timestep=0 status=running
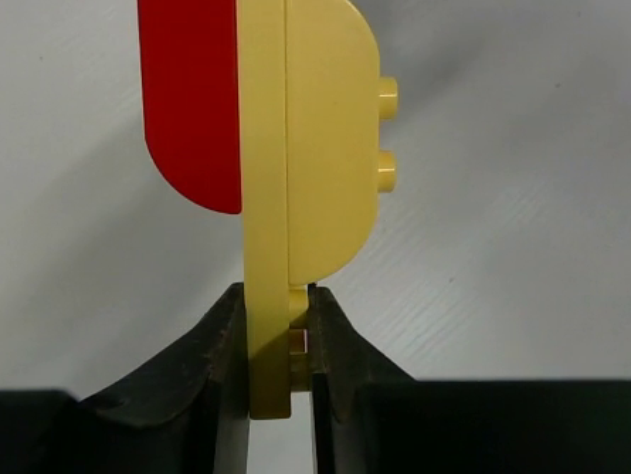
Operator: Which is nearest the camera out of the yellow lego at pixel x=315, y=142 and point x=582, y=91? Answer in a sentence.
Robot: That's the yellow lego at pixel x=315, y=142.
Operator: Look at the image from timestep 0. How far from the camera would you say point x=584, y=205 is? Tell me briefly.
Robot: 29.8 centimeters.
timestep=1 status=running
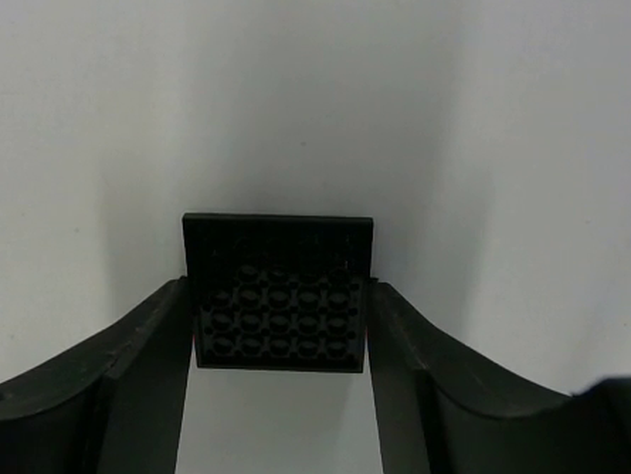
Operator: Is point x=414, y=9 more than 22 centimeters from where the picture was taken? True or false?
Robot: False.
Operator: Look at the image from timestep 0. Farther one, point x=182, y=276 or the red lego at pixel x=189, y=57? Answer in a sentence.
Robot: Point x=182, y=276 is farther.
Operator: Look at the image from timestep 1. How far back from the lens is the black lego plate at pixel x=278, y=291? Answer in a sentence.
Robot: The depth is 14.6 centimeters.
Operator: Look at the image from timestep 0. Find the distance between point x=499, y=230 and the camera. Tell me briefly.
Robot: Roughly 28.6 centimeters.
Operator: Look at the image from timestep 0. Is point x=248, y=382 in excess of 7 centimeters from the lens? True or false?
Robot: True.
